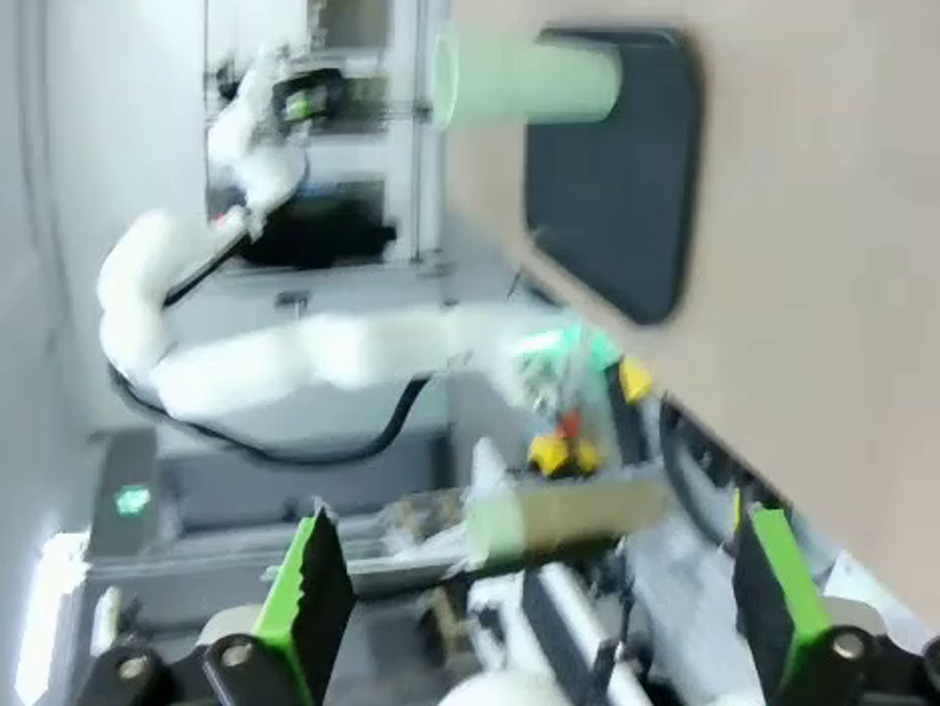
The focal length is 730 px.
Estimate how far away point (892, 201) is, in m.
0.370
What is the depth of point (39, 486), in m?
3.312
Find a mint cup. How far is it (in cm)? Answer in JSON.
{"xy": [490, 79], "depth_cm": 58.6}
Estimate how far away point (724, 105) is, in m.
0.504
